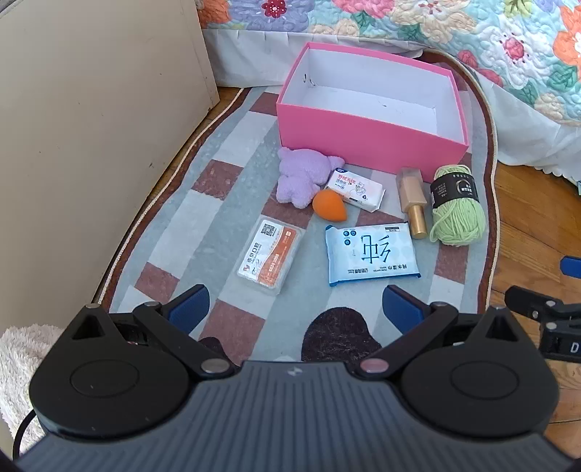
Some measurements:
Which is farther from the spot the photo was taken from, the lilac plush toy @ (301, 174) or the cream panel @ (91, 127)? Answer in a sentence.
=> Out of the lilac plush toy @ (301, 174) and the cream panel @ (91, 127), the one further from the camera is the lilac plush toy.
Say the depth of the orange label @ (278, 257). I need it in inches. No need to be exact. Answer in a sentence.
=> Seen from the camera, the orange label @ (278, 257) lies at a depth of 13in.
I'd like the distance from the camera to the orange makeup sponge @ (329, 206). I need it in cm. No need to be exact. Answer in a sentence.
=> From the lens, the orange makeup sponge @ (329, 206) is about 37cm away.
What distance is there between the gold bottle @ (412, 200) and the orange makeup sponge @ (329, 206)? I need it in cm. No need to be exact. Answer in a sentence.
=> The segment joining the gold bottle @ (412, 200) and the orange makeup sponge @ (329, 206) has a length of 13cm.
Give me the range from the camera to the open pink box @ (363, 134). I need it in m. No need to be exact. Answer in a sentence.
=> The distance from the camera to the open pink box @ (363, 134) is 0.36m.
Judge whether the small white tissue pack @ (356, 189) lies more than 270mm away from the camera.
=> yes
